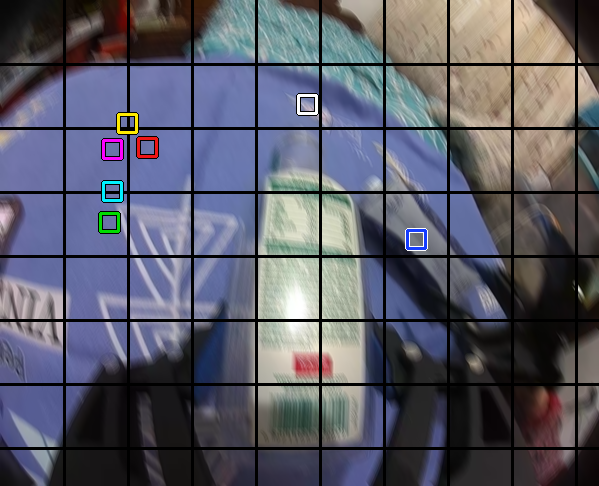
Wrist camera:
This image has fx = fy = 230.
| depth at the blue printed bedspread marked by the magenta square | 14.0 centimeters |
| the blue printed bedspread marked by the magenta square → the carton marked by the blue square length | 27.0 centimeters |
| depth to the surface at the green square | 11.4 centimeters |
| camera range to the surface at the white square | 33.8 centimeters |
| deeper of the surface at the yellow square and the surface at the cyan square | the surface at the yellow square |
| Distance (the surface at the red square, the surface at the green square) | 8.2 centimeters |
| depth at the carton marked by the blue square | 16.5 centimeters |
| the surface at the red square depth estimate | 15.5 centimeters |
